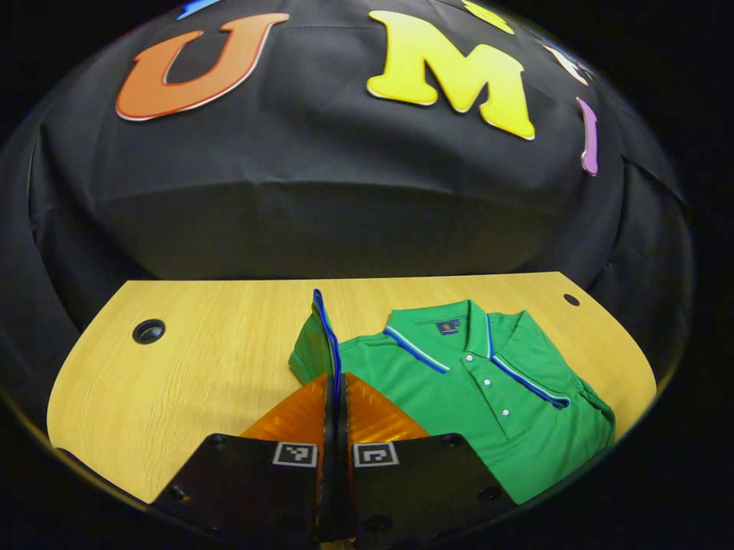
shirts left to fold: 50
### Pixel (495, 149) and the table at pixel (212, 367): which is further from the camera?
Pixel (495, 149), I'd say.

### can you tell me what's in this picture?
a gripper is reaching over a light wooden table with a green polo shirt on it, in front of a black cloth backdrop with colourful letters.

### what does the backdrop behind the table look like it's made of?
it looks like it's made of black fabric.

### What's the distance to pixel (424, 309) from the camera position?
Depth: 33.9 cm.

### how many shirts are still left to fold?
there are 50 shirts left to fold.

